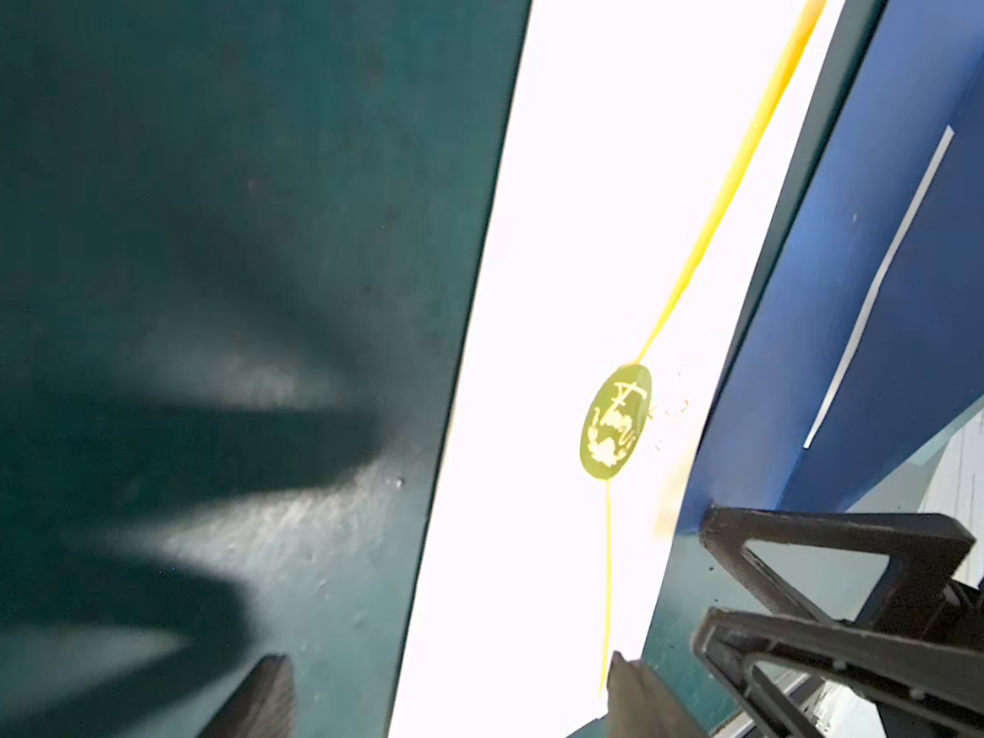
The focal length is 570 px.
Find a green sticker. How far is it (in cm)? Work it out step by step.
Location: (613, 426)
Endpoints: (592, 476), (640, 364)
Span in the image = √((640 - 592)² + (476 - 364)²) = 122 px
Actual span ≈ 3.1 cm
Depth = focal length × actual span / span in the image = 570 × 3.1 / 122 = 14.5 cm
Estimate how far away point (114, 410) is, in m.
0.073
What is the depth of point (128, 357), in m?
0.072
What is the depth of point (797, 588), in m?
0.213
